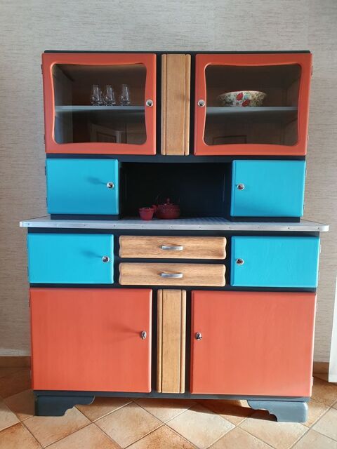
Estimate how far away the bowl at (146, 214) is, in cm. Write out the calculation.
Edges: (138, 212), (154, 212)
Real size ≈ 7.1 cm
Size in pixels = 154 - 138 = 16 px
Focal length ≈ 340 px
Distance from the camera = focal length × real size / size in pixels = 340 × 7.1 / 16 = 150.9 cm
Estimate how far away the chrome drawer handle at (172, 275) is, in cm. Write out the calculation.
Edges: (160, 275), (183, 275)
Real size ≈ 9.3 cm
Size in pixels = 183 - 160 = 23 px
Distance from the camera = focal length × real size / size in pixels = 340 × 9.3 / 23 = 137.5 cm
